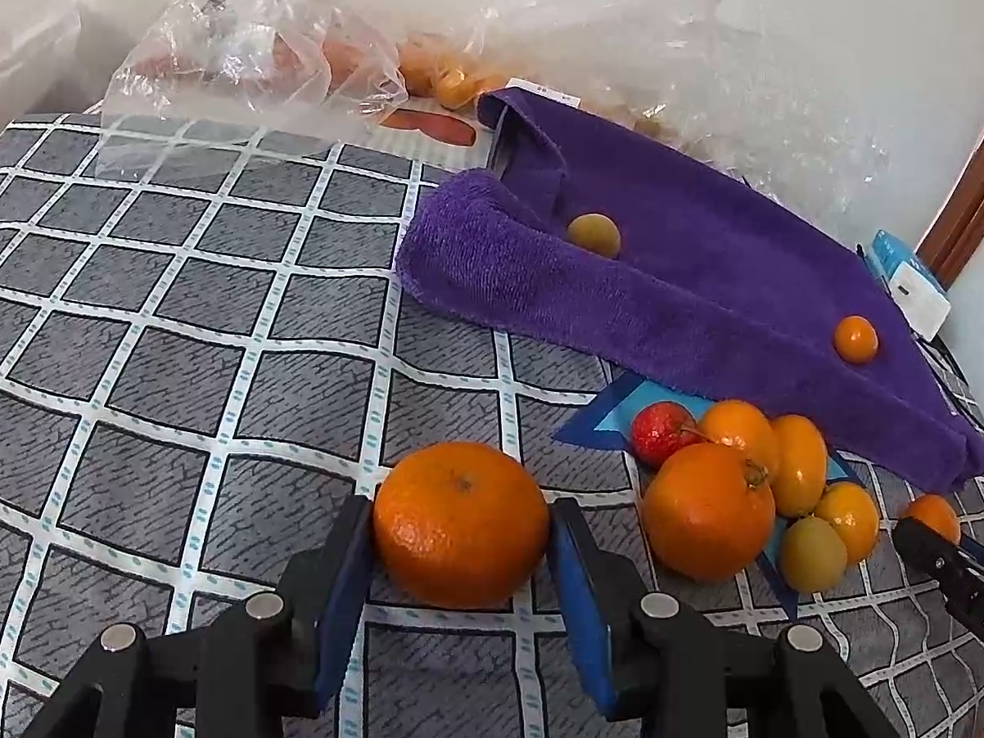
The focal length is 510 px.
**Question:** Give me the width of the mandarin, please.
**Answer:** For the mandarin, the width is 38 mm.

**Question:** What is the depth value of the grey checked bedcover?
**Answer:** In camera coordinates, the grey checked bedcover has a depth of 128 mm.

